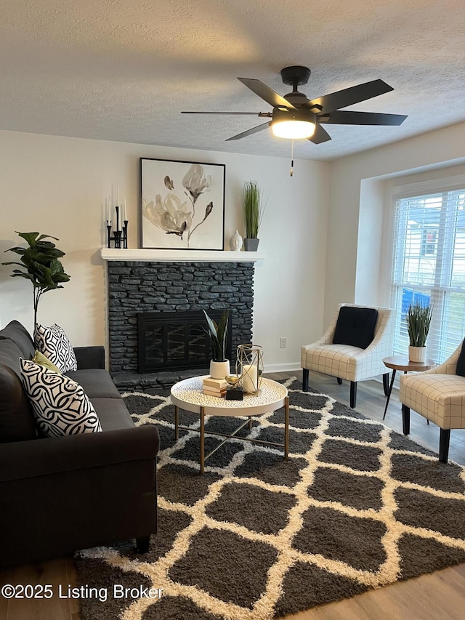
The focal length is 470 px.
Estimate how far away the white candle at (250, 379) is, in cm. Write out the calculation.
Edge pixels: (249, 364), (249, 394)
Physical size: about 19.8 cm
Apparent size = 394 - 364 = 30 px
Depth = focal length * physical size / apparent size = 470 * 19.8 / 30 = 310.2 cm
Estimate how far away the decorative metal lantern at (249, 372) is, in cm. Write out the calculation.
Edge pixels: (249, 344), (249, 395)
Physical size: about 34.1 cm
Apparent size = 395 - 344 = 51 px
Depth = focal length * physical size / apparent size = 470 * 34.1 / 51 = 314.3 cm
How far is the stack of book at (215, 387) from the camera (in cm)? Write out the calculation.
Edge pixels: (202, 386), (227, 386)
Physical size: about 16.8 cm
Apparent size = 227 - 202 = 25 px
Depth = focal length * physical size / apparent size = 470 * 16.8 / 25 = 315.8 cm
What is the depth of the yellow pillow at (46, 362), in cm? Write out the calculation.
Edge pixels: (33, 357), (60, 373)
Physical size: about 20.2 cm
Apparent size = sqrt((60 - 33)^2 + (373 - 357)^2) = 31 px
Depth = focal length * physical size / apparent size = 470 * 20.2 / 31 = 306.3 cm
